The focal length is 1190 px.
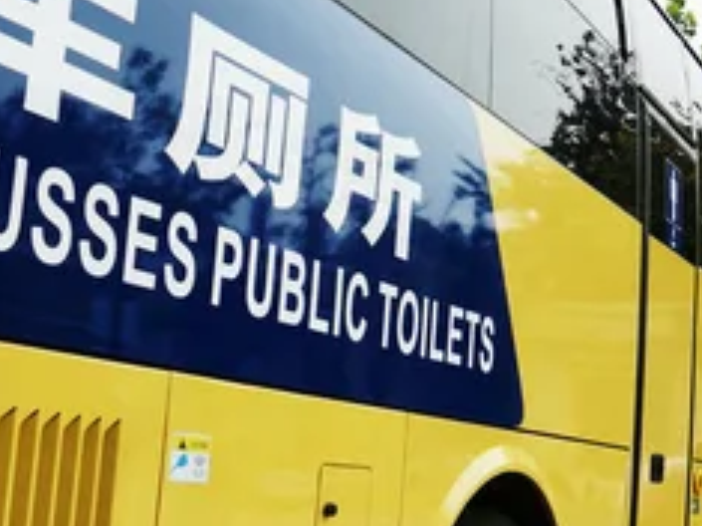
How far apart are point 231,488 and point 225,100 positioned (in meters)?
0.87

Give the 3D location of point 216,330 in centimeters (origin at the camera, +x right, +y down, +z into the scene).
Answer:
(-30, 15, 260)

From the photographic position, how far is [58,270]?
84.2 inches

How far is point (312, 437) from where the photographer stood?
9.68 ft

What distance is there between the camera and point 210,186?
258 cm

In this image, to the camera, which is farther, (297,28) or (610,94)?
(610,94)

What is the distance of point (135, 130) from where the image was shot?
7.74ft

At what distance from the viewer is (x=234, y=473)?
2.67 meters

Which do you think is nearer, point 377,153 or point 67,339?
point 67,339

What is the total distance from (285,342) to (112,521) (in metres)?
0.71

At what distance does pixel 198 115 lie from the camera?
2.56 m

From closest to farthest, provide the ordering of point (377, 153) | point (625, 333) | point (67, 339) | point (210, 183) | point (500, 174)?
point (67, 339), point (210, 183), point (377, 153), point (500, 174), point (625, 333)

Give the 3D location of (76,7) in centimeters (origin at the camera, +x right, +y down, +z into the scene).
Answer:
(-52, -49, 222)

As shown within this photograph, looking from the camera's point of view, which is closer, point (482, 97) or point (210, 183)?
point (210, 183)

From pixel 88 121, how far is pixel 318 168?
2.91ft

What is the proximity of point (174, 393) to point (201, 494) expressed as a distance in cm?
25

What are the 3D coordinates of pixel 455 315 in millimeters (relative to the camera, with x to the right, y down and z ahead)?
(303, 156, 3642)

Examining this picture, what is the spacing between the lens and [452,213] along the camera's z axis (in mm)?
3674

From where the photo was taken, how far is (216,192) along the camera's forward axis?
260cm

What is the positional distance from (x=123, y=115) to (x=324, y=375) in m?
0.96

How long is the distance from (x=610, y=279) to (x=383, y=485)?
1923 millimetres

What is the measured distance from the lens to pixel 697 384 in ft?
19.9

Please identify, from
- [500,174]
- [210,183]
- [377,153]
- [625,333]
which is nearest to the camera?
[210,183]
